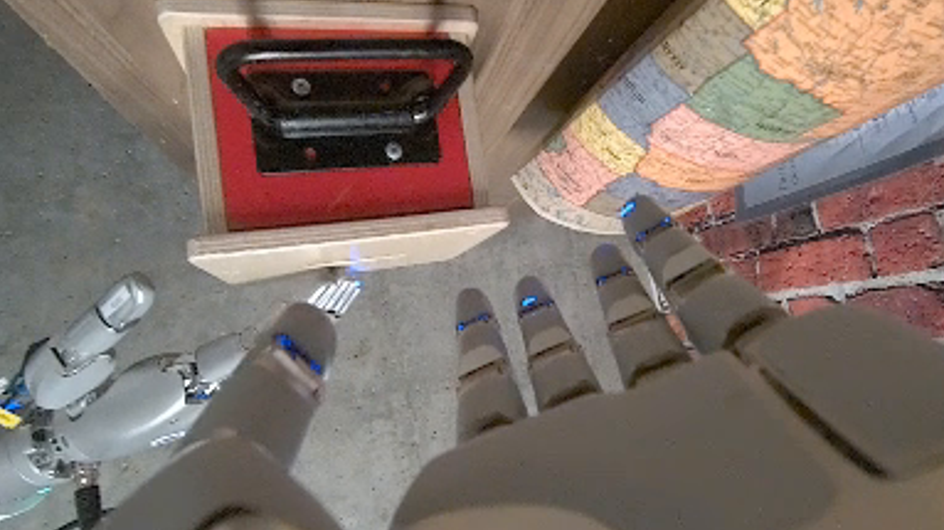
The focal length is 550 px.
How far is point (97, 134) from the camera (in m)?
0.862
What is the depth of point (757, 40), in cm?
21.5
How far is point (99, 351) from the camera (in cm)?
39.6
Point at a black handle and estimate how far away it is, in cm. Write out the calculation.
Location: (304, 119)
Edges: (230, 89), (457, 89)
Size in pixels = 457 - 230 = 227 px
Real size ≈ 9.8 cm
Depth = focal length × real size / size in pixels = 550 × 9.8 / 227 = 23.7 cm
